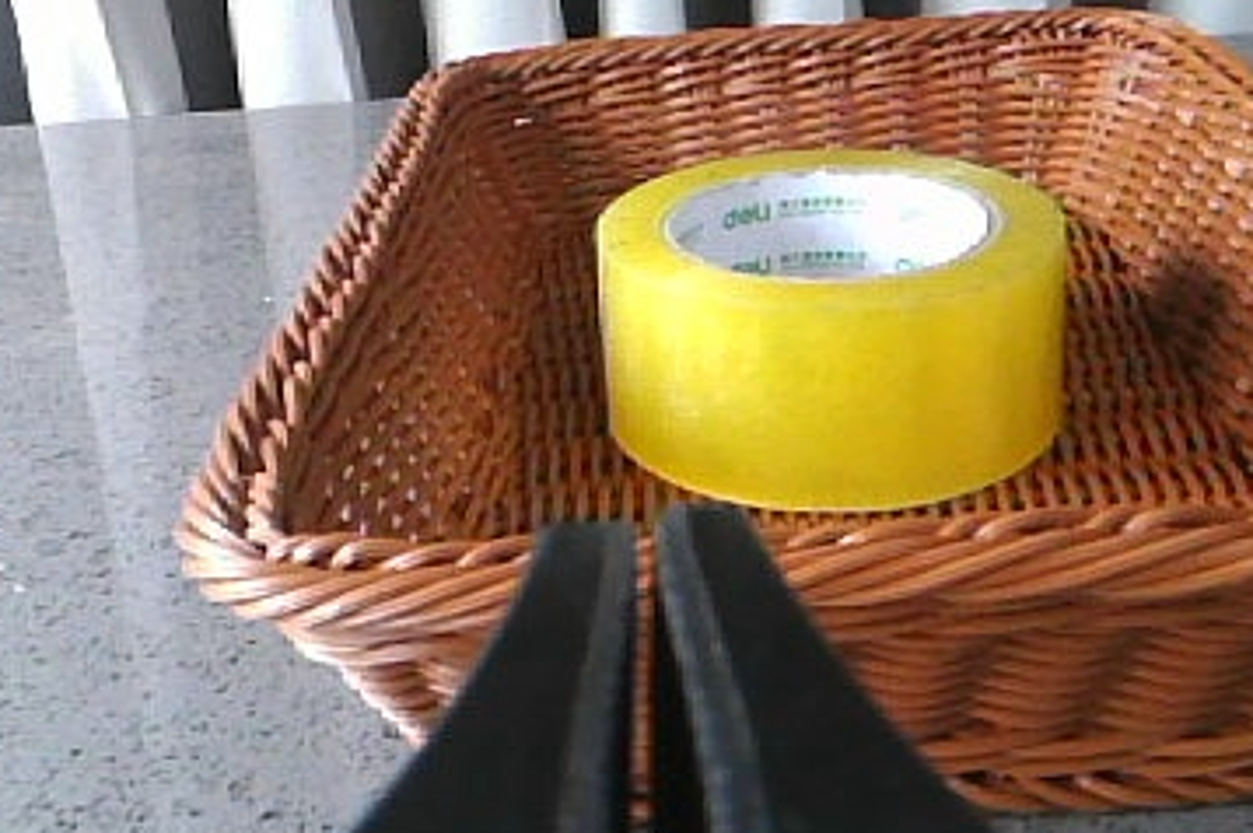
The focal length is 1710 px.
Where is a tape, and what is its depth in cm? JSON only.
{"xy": [834, 320], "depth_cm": 35.6}
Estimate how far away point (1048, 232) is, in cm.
38.8
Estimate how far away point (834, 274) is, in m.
0.443
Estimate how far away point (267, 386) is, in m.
0.331
